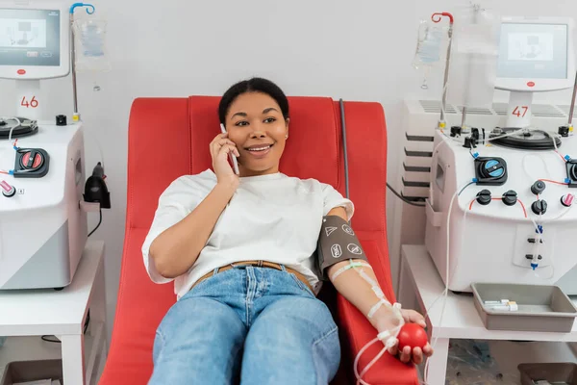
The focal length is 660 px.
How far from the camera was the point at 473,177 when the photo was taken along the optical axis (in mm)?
1759

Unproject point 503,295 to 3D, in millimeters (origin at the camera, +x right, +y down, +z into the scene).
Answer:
(595, 286, 1813)

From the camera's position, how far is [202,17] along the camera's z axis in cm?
226

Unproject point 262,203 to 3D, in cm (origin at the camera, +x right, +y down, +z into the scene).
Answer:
(-7, 3, 174)

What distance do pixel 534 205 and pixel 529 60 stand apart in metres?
0.50

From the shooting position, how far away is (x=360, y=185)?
6.34 feet

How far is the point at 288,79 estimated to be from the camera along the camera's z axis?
2.32 m

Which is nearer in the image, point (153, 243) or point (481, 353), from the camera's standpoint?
point (153, 243)

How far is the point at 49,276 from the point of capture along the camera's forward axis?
1.76 meters

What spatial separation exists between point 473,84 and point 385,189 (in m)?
0.41

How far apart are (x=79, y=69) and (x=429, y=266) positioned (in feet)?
4.12

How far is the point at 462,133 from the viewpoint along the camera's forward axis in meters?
1.96

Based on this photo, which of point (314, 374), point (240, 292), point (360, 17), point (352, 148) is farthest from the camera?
point (360, 17)

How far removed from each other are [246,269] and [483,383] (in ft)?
3.15

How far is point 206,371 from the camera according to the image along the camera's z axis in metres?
1.31

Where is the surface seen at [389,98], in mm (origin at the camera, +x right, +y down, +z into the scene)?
(365, -337, 2357)

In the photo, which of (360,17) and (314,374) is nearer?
(314,374)

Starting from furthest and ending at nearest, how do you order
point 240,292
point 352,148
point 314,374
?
point 352,148, point 240,292, point 314,374

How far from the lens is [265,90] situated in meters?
1.80

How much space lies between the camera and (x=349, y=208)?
1819 mm

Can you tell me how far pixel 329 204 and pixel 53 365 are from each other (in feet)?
3.42

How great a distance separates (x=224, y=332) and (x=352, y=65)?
1227 mm
